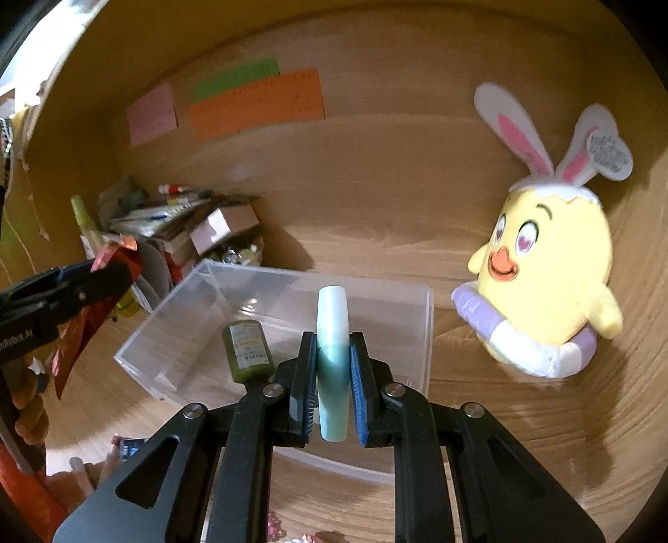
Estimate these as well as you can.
Relative to the dark green bottle at (249,357), the small white cap at (332,302) is, in the camera's directions, 7 centimeters right, 6 centimeters up and 8 centimeters back.
the depth move for the pale teal tube at (332,368) to reach the dark green bottle at (249,357), relative to the camera, is farther
